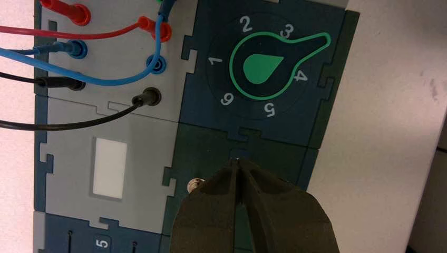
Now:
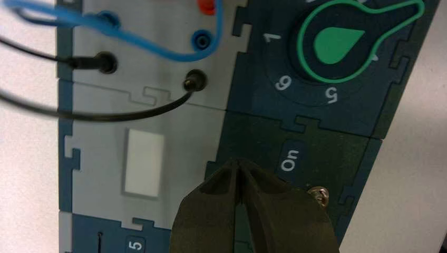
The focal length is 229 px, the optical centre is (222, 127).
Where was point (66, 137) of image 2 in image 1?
[41, 144]
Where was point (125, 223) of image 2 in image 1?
[93, 222]
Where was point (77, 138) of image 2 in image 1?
[51, 145]
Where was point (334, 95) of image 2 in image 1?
[272, 109]
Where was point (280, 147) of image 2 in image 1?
[227, 155]
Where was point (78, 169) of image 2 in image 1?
[52, 172]
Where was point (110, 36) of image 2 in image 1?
[79, 59]
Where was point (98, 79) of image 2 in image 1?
[69, 94]
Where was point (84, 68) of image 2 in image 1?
[54, 86]
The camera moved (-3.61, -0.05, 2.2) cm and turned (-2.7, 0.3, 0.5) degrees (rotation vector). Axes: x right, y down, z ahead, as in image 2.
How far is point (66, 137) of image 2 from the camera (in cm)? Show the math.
In image 1: (41, 144)
Lens distortion: small
Without the rotation = (41, 144) rotated by (2.7, -0.3, -0.5) degrees = (40, 135)
Parallax in x = 40 − 66 = -26 px
Pixels from centre = 40 − 222 = -182 px
Depth = (focal length × move right − pixels from centre × move ahead) / parallax = (229 × (-3.61) − (-182) × 2.2) / (-26) = (-826.69 − (-400.4)) / (-26) = -426.29 / (-26) = 16.4 cm
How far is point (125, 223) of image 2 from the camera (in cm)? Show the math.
In image 1: (93, 222)
Lens distortion: small
Without the rotation = (93, 222) rotated by (2.7, -0.3, -0.5) degrees = (95, 211)
Parallax in x = 95 − 125 = -30 px
Pixels from centre = 95 − 222 = -127 px
Depth = (focal length × move right − pixels from centre × move ahead) / parallax = (229 × (-3.61) − (-127) × 2.2) / (-30) = (-826.69 − (-279.4)) / (-30) = -547.29 / (-30) = 18.2 cm
